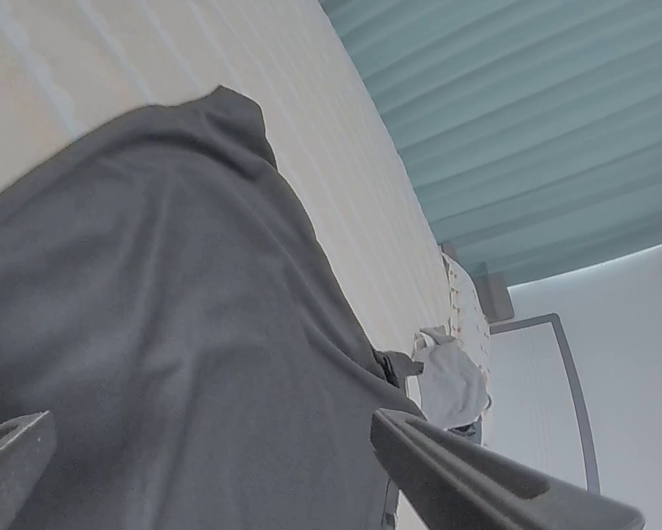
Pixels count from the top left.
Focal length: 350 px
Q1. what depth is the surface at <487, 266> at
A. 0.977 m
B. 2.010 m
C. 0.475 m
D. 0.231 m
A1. B

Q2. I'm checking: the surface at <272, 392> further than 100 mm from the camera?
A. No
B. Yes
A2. B

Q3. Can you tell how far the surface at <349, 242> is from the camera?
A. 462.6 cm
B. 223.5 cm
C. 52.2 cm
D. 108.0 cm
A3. C

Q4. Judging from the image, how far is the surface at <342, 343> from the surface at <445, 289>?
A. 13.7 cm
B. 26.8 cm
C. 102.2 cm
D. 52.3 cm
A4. C

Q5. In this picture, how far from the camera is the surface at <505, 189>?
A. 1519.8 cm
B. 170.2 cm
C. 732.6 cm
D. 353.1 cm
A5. B

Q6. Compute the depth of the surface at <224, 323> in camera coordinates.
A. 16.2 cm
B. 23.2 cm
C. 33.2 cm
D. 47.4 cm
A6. B

